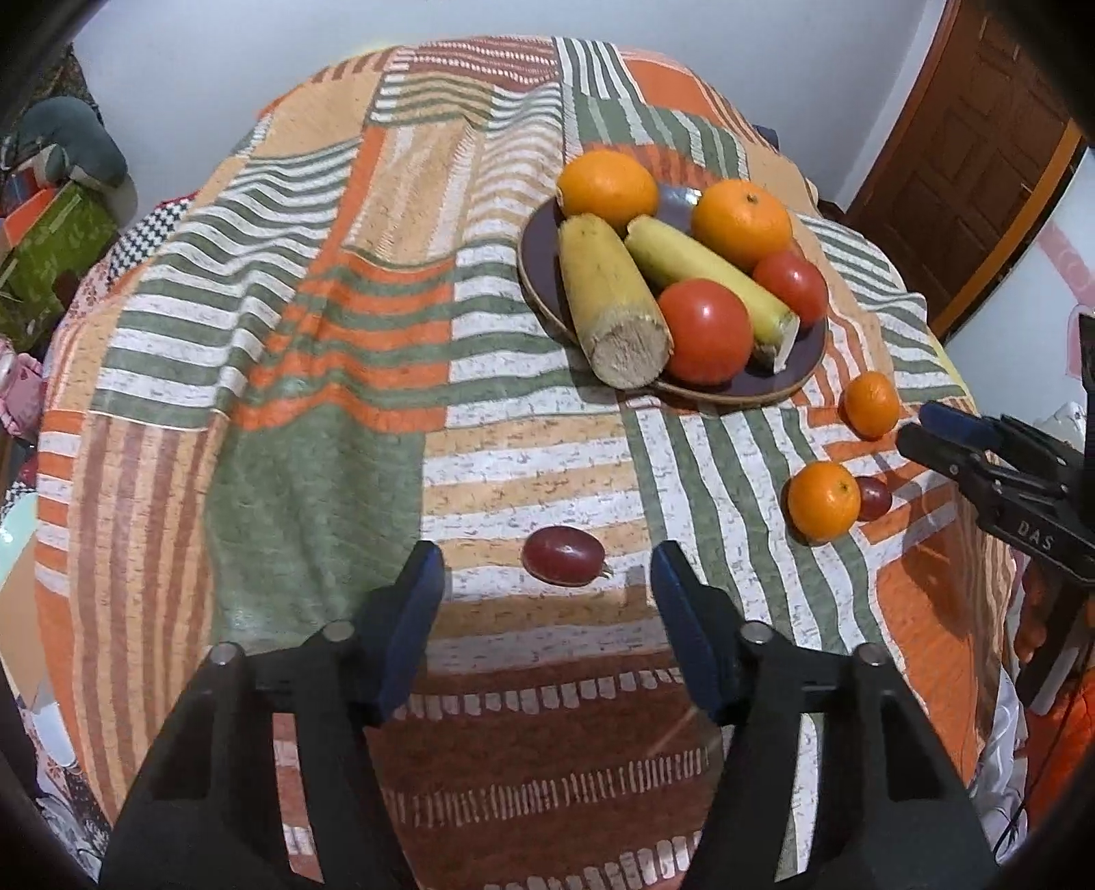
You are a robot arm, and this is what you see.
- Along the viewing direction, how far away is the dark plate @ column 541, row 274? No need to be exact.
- around 8 inches
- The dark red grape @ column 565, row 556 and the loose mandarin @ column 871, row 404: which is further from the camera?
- the loose mandarin
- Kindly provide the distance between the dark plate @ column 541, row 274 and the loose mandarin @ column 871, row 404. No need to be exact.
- around 8 inches
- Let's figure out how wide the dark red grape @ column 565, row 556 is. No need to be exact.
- around 1 inch
